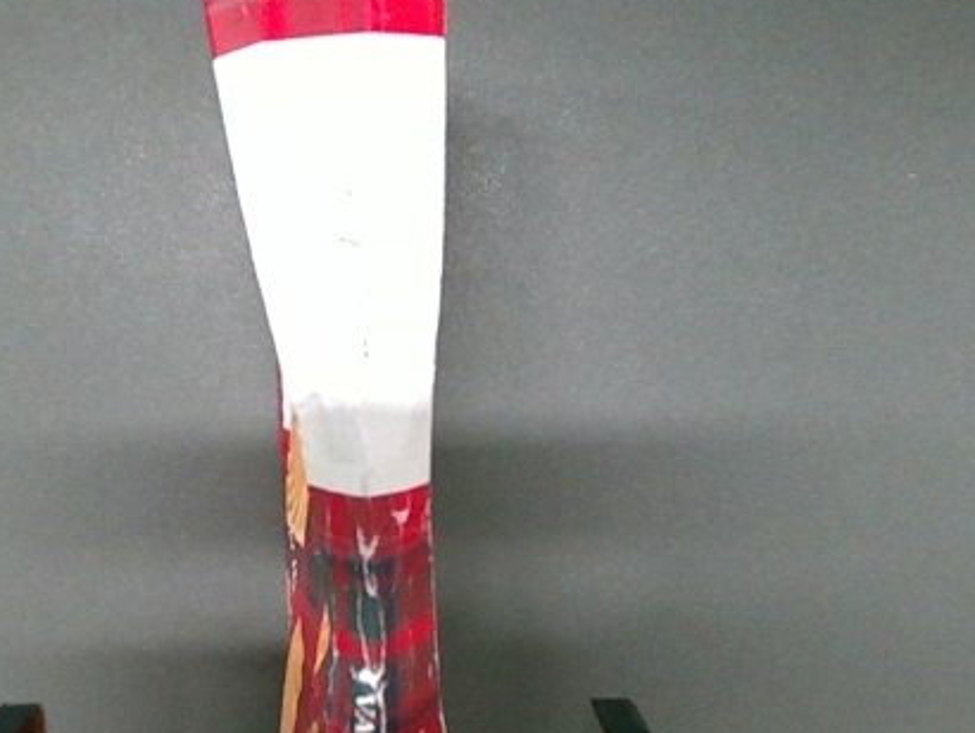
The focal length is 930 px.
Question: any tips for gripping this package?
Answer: squeeze gently so it doesn't crush

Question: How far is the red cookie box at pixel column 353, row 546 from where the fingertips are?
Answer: Around 1.4 inches

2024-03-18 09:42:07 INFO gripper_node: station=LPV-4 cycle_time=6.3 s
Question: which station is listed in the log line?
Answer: the station listed is LPV-4.

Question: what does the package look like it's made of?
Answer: glossy printed card or film

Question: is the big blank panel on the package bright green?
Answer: no, it's white

